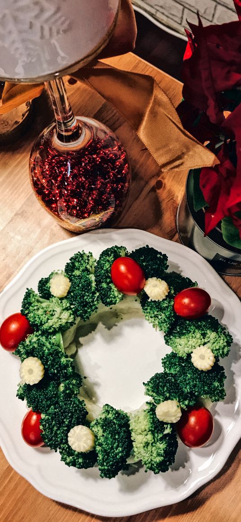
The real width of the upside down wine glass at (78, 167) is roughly 79 mm.
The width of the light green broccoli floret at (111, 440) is 27 mm.
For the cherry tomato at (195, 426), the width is 29 mm.
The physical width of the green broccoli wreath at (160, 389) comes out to 175 mm.
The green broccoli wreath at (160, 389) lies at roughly 526 mm from the camera.
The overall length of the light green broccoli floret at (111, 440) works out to 55 mm.
